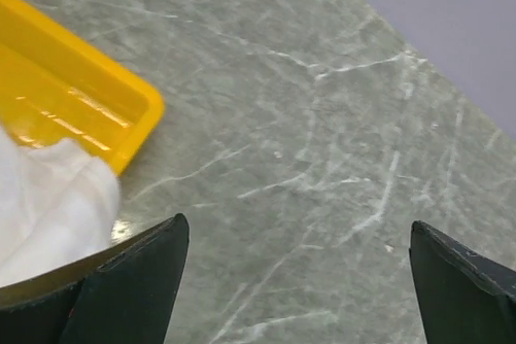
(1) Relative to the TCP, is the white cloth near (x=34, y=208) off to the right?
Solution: No.
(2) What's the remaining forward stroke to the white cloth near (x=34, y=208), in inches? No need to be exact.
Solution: 4in.
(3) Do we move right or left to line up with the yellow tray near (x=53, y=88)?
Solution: Left.
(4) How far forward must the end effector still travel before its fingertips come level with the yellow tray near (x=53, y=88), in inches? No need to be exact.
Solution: 8in.
